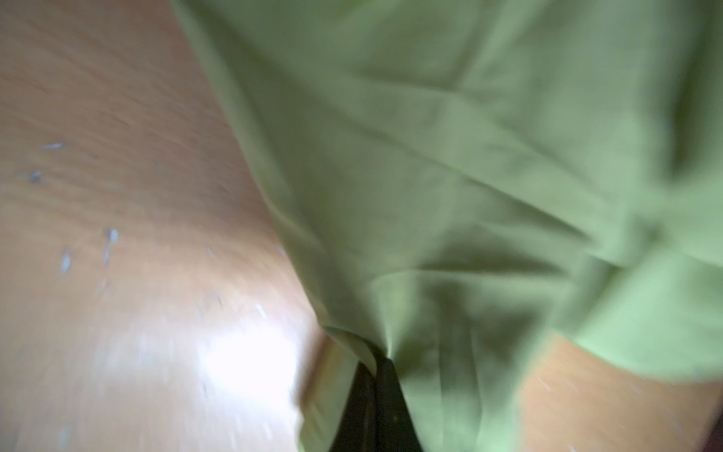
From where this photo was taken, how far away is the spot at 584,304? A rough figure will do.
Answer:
0.18m
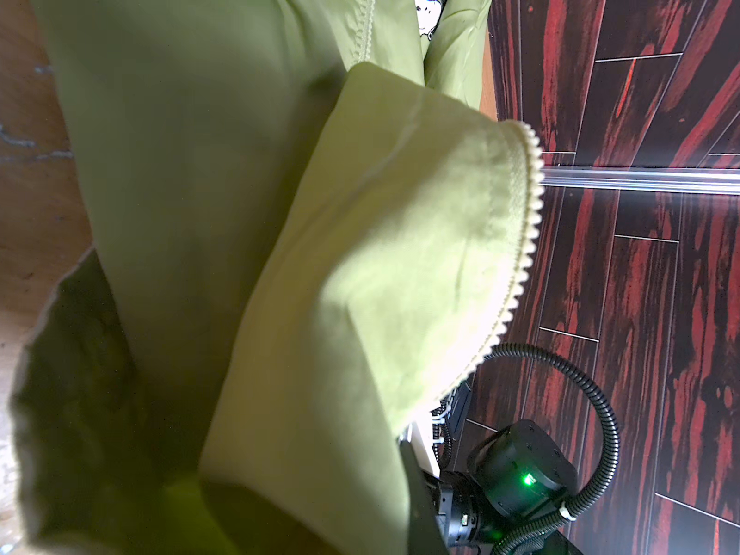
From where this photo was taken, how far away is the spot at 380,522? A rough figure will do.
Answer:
0.06m
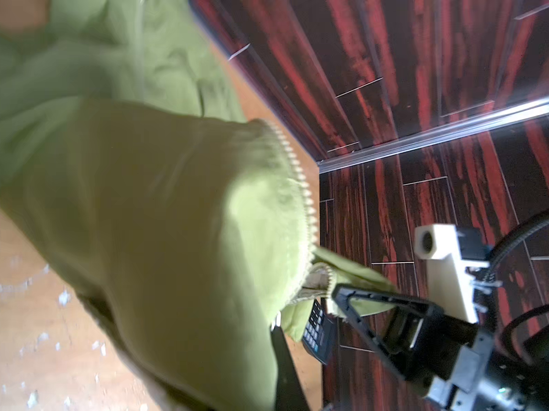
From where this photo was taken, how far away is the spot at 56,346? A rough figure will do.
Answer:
0.21m
